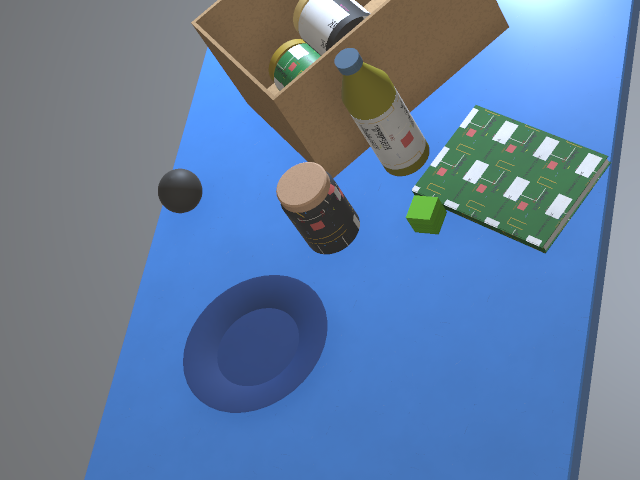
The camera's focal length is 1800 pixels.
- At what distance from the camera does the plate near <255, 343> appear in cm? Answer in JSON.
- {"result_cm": 213}
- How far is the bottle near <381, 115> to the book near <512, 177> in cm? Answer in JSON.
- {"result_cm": 17}
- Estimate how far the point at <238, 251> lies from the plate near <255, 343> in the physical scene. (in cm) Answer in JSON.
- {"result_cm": 15}
